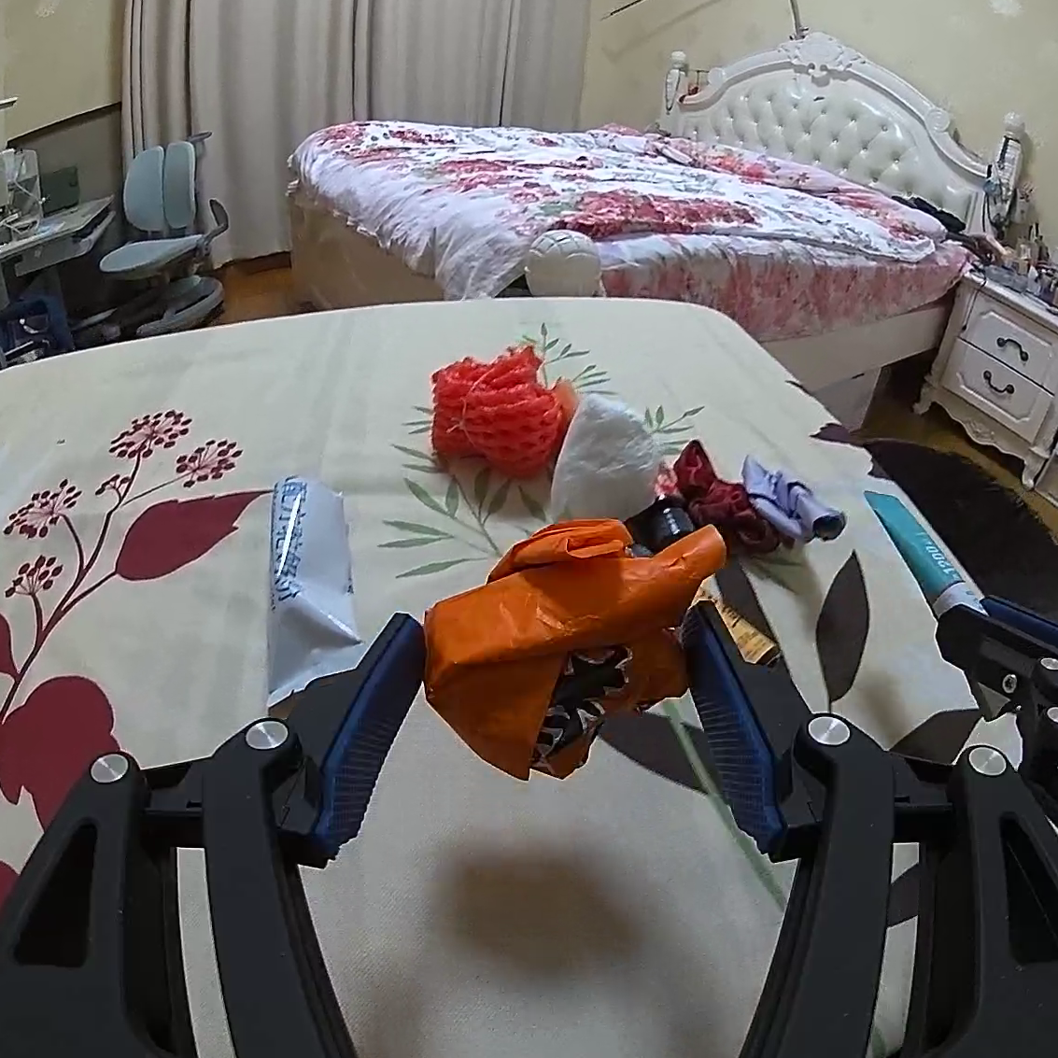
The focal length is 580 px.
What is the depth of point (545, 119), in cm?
285.2
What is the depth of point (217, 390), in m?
0.332
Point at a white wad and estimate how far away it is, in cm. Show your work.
Pixel: (605, 455)
Endpoints: (560, 451), (656, 484)
Size in the image = √((656 - 560)² + (484 - 451)²) = 102 px
Physical size ≈ 4.0 cm
Depth = focal length × physical size / size in the image = 580 × 4.0 / 102 = 22.7 cm
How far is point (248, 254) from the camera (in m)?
2.432
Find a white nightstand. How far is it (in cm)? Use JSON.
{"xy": [1011, 366], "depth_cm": 136.6}
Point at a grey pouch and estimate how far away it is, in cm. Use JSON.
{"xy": [304, 562], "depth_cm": 19.2}
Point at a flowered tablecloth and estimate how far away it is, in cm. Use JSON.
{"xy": [76, 506], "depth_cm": 23.0}
